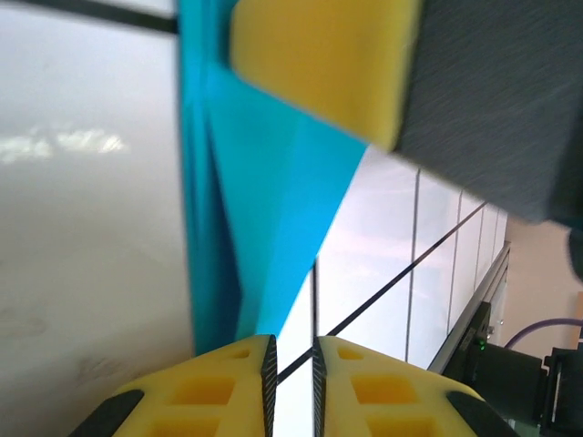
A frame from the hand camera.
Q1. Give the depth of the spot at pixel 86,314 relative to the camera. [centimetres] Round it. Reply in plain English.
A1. The distance between the lens and the spot at pixel 86,314 is 7 cm.

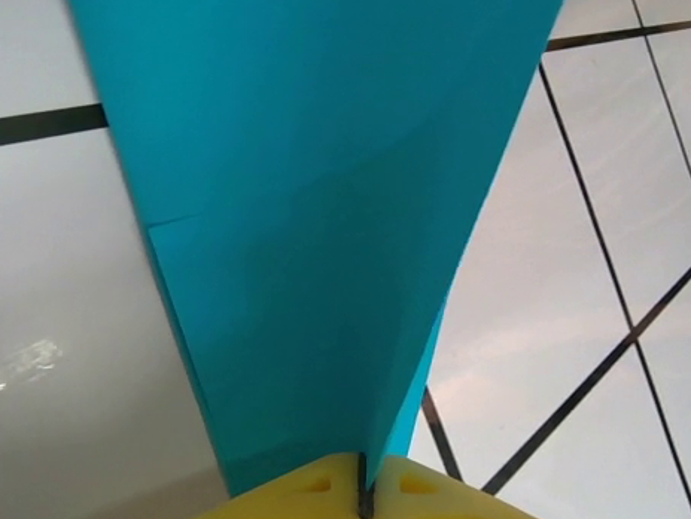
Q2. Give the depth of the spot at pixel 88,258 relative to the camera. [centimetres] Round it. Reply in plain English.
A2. The distance between the lens and the spot at pixel 88,258 is 9 cm.

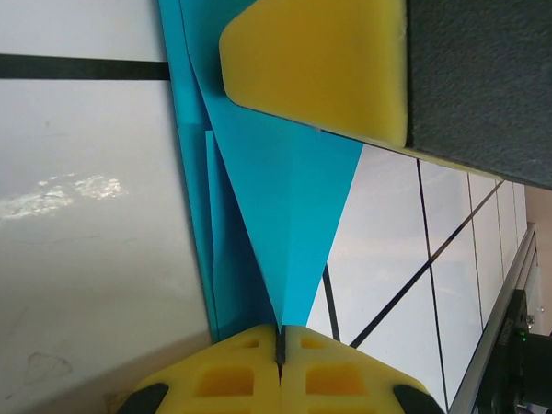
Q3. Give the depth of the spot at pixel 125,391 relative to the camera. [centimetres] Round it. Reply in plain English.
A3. The distance between the lens and the spot at pixel 125,391 is 7 cm.

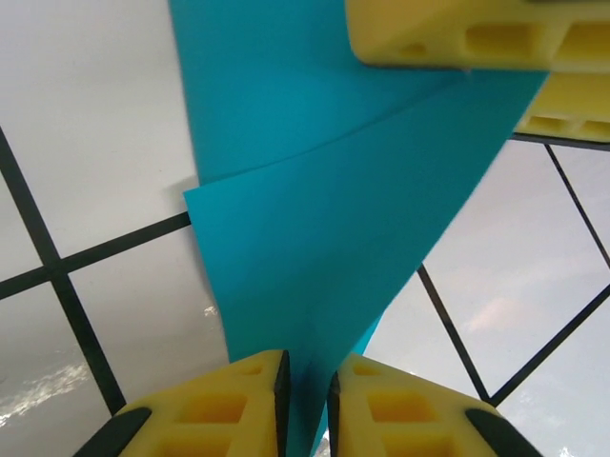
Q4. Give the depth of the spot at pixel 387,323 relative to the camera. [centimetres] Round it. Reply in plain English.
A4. The distance between the lens and the spot at pixel 387,323 is 12 cm.

